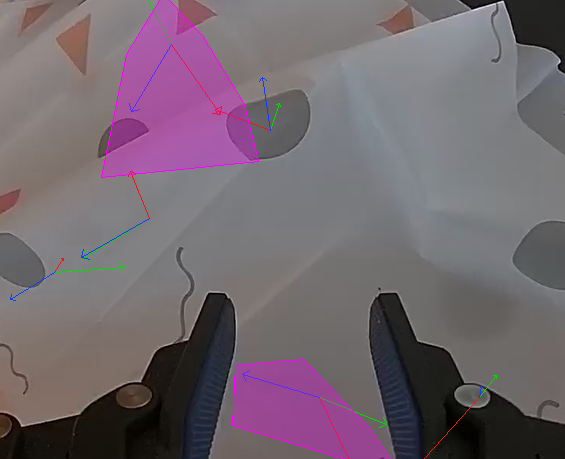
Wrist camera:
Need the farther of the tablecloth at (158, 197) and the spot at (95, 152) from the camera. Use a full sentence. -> Of the tablecloth at (158, 197) and the spot at (95, 152), the one with the larger depth is the spot at (95, 152).
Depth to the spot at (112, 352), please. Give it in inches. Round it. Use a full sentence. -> The spot at (112, 352) is at a depth of 8 inches.
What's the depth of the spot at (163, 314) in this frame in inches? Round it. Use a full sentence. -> The range from the camera to the spot at (163, 314) is 8 inches.
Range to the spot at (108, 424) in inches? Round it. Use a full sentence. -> The range from the camera to the spot at (108, 424) is 3 inches.
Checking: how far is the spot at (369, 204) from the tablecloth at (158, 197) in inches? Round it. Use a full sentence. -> The segment joining the spot at (369, 204) and the tablecloth at (158, 197) has a length of 3 inches.
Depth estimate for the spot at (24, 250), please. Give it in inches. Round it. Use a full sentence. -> In this image, the depth of the spot at (24, 250) is roughly 7 inches.
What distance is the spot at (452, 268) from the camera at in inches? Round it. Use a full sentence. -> Seen from the camera, the spot at (452, 268) lies at a depth of 7 inches.
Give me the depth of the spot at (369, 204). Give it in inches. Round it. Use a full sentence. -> The estimated depth of the spot at (369, 204) from the camera is 7 inches.
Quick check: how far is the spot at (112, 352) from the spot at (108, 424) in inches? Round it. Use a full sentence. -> The segment joining the spot at (112, 352) and the spot at (108, 424) has a length of 5 inches.
